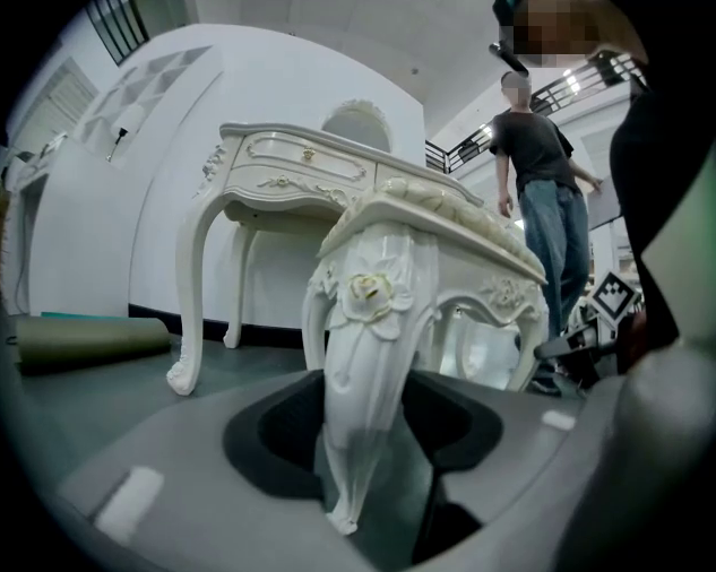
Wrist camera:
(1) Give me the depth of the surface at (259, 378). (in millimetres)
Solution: About 461 mm
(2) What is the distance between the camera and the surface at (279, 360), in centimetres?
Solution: About 61.6 cm
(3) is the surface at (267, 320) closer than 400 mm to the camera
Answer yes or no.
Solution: No
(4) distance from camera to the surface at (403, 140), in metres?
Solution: About 0.933 m
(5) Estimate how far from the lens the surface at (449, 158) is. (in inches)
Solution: About 124.8 in
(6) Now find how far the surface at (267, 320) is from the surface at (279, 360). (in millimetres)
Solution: About 234 mm
